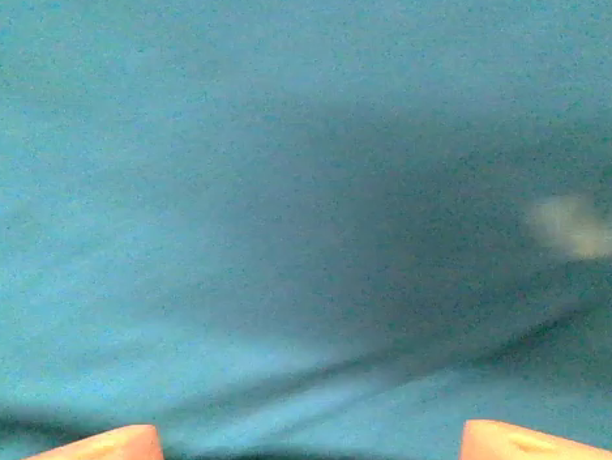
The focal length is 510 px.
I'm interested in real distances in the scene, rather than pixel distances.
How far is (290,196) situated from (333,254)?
2.7 cm

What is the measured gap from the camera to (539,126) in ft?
0.601

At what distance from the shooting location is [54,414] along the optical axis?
18.4 centimetres

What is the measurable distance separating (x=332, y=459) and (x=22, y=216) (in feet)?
0.488

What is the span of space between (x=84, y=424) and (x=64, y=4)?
168 millimetres

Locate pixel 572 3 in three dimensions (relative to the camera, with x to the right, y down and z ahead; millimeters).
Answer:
(98, -83, 190)

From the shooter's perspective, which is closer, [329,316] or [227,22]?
[329,316]

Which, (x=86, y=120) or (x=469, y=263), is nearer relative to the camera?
(x=469, y=263)

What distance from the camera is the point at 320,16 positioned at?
0.200 meters

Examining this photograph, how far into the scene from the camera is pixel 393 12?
19.7 centimetres

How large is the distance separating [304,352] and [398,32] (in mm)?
124

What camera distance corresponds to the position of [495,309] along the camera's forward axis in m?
0.174

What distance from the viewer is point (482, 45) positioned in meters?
0.191

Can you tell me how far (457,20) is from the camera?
193mm

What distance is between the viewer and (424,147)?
7.34 inches

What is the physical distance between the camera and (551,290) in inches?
6.81

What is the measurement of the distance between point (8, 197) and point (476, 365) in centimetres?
18.8

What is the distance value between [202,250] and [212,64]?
0.073 m

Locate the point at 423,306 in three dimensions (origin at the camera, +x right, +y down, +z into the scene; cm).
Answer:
(4.1, 2.7, 17.7)

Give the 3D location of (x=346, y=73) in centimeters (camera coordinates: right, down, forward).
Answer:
(1.5, -5.9, 19.4)

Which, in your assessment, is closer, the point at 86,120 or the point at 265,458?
the point at 265,458
